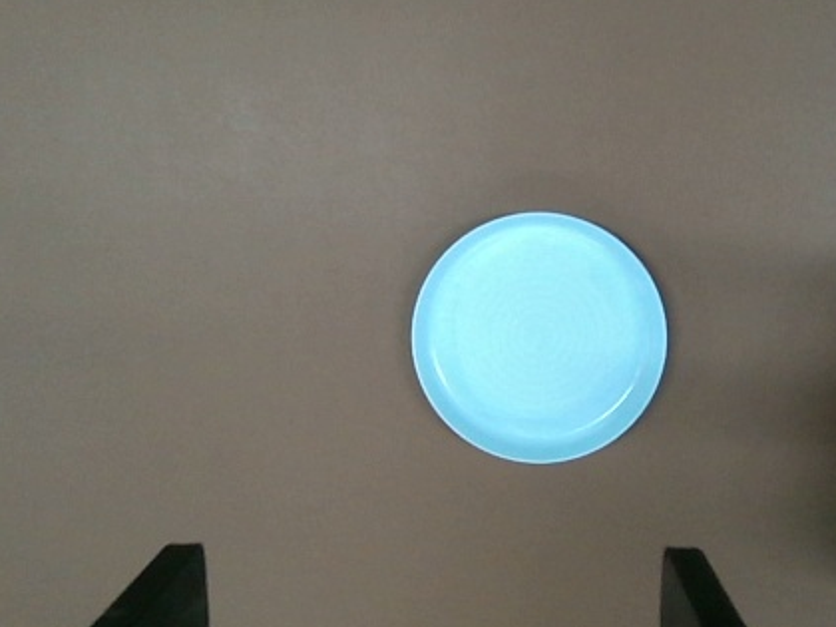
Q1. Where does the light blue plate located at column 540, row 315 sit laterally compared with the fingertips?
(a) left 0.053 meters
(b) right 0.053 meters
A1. b

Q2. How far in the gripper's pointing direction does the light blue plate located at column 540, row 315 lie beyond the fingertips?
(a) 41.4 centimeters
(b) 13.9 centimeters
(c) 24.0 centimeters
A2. a

